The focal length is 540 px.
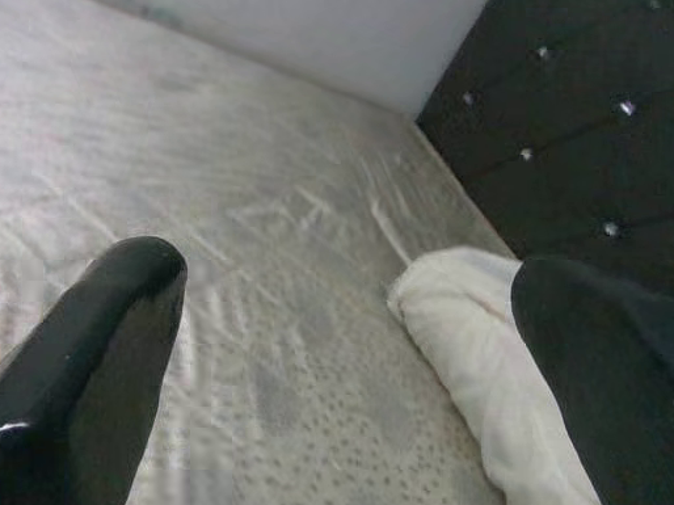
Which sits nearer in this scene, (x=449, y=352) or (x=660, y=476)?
(x=660, y=476)

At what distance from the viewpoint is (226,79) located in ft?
3.764

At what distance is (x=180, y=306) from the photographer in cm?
10.3

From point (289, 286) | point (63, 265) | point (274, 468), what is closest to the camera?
point (274, 468)

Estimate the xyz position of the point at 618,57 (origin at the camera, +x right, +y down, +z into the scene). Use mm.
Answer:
(555, -387, 1044)

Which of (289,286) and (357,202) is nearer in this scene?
(289,286)

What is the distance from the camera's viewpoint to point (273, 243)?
2.544 ft

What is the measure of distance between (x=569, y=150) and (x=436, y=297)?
1.884 feet

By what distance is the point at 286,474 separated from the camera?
19.80 inches

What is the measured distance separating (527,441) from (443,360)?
15.3 centimetres

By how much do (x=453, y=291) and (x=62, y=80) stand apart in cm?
69.2

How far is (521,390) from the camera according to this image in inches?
23.38

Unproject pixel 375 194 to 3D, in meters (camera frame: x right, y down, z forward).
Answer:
(0.077, -0.118, 1.072)

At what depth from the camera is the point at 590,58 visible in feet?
3.585

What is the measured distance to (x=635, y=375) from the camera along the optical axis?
7.2 cm

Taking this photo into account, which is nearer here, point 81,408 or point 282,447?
point 81,408

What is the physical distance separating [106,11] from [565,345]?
1284 mm

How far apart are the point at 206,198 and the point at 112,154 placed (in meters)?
0.147

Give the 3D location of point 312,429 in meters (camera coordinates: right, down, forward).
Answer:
(-0.026, 0.185, 0.557)

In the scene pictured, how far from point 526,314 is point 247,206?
0.735m

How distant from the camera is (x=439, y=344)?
2.282 feet

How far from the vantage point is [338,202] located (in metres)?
0.970

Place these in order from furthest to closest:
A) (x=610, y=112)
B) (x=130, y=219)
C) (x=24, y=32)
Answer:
(x=610, y=112), (x=24, y=32), (x=130, y=219)
